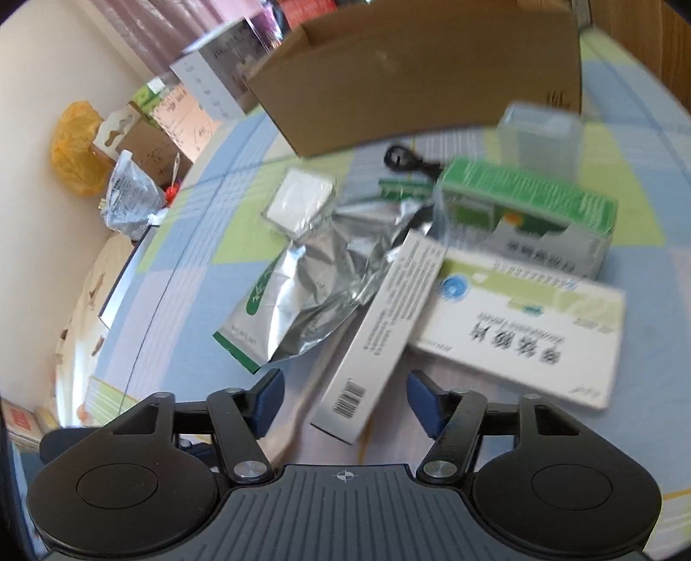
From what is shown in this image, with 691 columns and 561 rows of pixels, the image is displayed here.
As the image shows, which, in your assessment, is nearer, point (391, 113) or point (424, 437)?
point (424, 437)

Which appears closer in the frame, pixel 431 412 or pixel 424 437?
pixel 431 412

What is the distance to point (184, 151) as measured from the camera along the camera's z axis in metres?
1.062

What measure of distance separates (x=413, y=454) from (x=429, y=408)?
0.292 feet

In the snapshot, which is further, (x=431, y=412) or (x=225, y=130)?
(x=225, y=130)

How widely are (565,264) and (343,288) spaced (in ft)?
0.494

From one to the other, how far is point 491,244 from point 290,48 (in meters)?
0.370

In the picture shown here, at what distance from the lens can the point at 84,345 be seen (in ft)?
3.326

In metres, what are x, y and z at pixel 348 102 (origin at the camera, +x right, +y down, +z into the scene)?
(0.004, -0.203, 0.290)

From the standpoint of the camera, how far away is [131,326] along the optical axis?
0.360 meters

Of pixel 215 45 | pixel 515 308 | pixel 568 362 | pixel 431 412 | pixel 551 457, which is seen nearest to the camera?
pixel 551 457

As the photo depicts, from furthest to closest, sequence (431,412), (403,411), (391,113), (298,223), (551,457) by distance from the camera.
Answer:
(391,113), (298,223), (403,411), (431,412), (551,457)

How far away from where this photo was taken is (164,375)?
0.288 meters

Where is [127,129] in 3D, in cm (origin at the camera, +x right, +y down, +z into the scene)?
(-105.8, -82.0, 114.0)

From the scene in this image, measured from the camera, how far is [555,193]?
0.499 ft

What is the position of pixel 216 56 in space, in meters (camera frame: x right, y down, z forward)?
(-0.237, -0.445, 0.433)

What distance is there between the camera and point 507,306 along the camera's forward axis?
166 mm

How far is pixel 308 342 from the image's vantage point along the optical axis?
0.204 metres

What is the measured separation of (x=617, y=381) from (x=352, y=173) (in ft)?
0.997

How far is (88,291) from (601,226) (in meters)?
1.787

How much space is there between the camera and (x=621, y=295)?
0.136m

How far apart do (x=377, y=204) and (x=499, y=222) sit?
88mm

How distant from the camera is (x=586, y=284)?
14.9 centimetres
